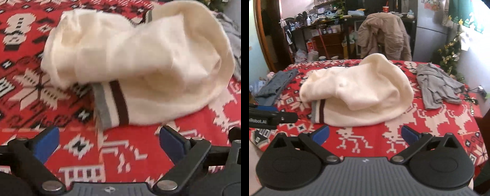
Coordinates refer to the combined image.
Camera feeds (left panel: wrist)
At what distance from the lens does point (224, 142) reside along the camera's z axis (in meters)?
0.288

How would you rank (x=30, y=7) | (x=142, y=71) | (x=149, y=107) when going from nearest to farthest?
1. (x=142, y=71)
2. (x=149, y=107)
3. (x=30, y=7)

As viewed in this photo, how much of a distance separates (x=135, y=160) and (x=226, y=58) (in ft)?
0.826

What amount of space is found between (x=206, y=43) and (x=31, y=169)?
33.3 cm

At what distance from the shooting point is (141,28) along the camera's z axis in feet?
0.873

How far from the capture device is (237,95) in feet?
1.203

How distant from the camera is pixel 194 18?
30.5 cm

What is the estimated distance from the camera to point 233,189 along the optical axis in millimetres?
55

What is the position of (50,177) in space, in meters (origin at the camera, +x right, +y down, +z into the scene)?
(-0.025, 0.030, 0.065)

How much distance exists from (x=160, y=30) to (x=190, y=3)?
0.347 ft

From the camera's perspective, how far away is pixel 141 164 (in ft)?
0.804

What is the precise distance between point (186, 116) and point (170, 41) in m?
0.128

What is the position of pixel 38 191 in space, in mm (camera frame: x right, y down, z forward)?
(-27, 32, 57)

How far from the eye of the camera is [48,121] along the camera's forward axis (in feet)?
0.834

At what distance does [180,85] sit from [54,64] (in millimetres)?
176

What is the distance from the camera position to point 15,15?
38.5cm

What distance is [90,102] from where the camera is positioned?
0.288 meters

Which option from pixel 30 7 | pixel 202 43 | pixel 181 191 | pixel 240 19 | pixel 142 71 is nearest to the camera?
pixel 181 191

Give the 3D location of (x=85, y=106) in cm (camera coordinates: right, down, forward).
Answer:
(-5.1, 1.3, 28.2)

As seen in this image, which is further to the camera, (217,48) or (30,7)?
(30,7)

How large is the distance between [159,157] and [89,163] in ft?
0.313

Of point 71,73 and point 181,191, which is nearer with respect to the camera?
point 181,191
